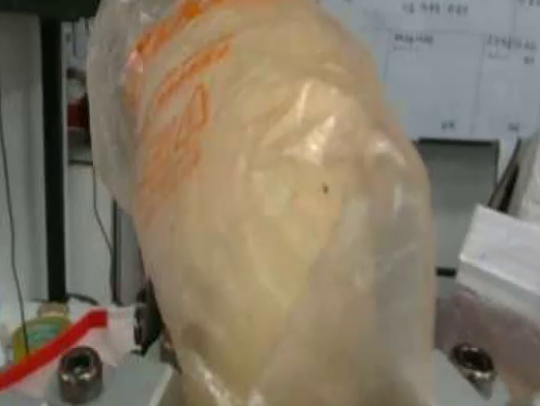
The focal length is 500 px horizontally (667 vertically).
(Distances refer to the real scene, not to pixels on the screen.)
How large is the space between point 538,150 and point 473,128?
1.116 metres

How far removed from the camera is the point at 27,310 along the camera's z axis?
1186mm

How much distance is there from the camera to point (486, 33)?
2766 millimetres

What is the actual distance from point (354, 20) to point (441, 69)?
0.504m

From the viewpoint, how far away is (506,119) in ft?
9.416

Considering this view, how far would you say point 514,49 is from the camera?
2806mm

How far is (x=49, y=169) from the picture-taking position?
128.1 centimetres

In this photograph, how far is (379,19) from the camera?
8.757ft

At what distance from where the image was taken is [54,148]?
4.192 ft

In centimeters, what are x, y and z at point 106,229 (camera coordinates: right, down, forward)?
(-58.6, 7.2, 174.0)

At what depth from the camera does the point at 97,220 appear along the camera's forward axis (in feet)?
5.534

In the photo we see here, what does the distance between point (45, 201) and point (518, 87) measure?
246.1 centimetres

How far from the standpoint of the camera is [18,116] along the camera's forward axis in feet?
3.920

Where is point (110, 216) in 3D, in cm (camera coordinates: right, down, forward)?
(-57.2, 3.9, 174.5)

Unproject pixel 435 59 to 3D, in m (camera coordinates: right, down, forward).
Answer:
(0.830, -0.547, 2.749)
